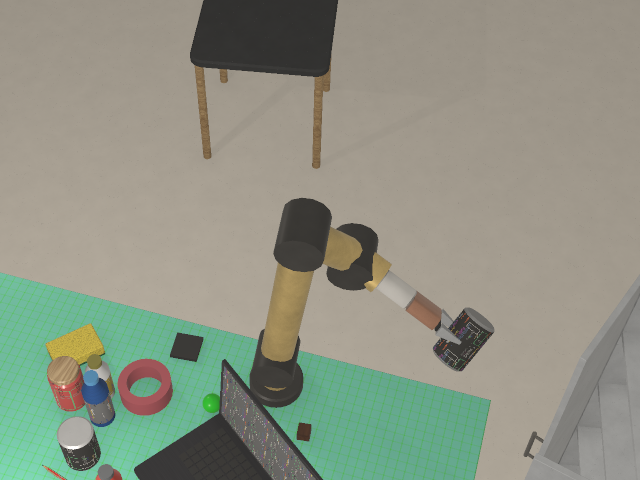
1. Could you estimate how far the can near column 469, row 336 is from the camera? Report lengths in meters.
2.0
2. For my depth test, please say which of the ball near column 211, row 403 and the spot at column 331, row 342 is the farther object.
spot at column 331, row 342
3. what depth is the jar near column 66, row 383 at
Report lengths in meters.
2.1
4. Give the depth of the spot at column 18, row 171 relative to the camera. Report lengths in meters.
3.5
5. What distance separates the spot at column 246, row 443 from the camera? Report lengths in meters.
2.2
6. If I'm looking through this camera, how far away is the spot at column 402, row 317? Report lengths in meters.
3.2
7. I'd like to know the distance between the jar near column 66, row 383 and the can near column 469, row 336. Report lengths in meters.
0.8
